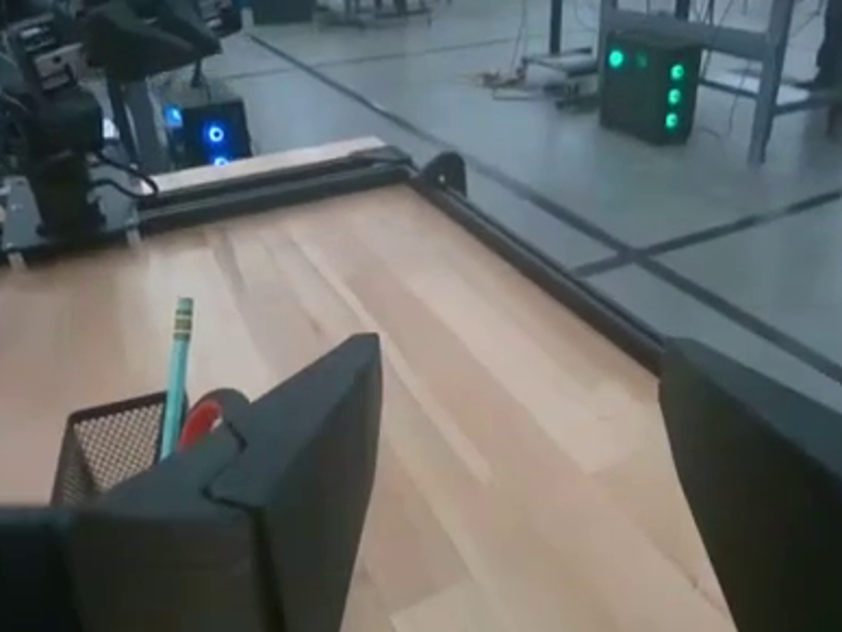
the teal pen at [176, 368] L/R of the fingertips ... left
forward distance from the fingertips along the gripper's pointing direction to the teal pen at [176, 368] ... 204 mm
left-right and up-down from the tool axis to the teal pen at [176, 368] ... 145 mm left; 106 mm down
